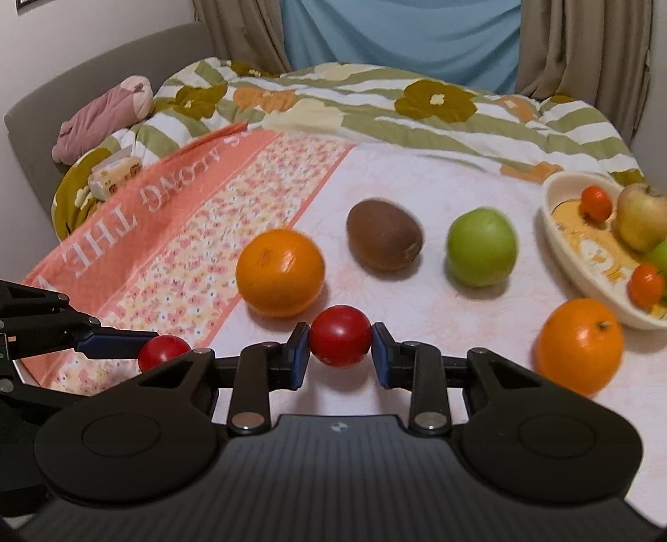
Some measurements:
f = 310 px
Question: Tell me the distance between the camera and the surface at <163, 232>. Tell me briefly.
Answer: The camera is 27.1 cm from the surface at <163, 232>.

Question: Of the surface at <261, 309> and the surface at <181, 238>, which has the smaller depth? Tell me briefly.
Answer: It's the surface at <261, 309>.

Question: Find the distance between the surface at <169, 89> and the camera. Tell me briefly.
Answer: About 96.4 cm.

